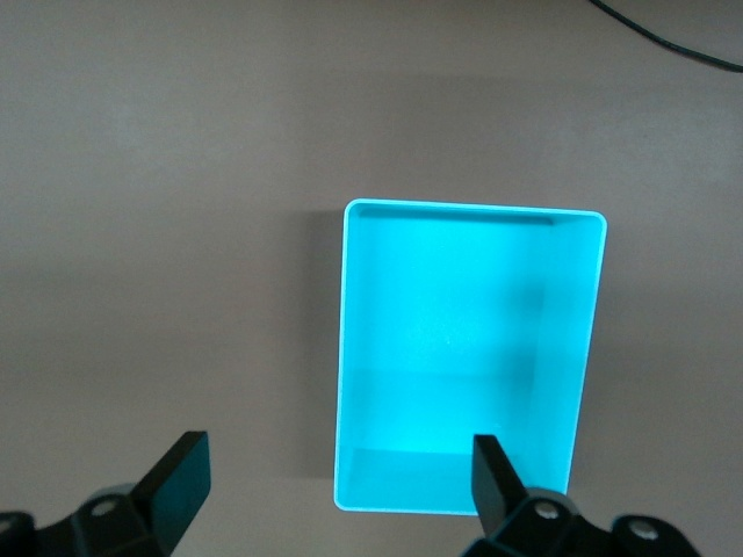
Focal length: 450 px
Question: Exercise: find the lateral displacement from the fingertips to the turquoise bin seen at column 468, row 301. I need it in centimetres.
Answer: right 12.1 centimetres

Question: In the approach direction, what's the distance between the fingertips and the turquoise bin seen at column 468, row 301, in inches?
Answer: 13.8 inches

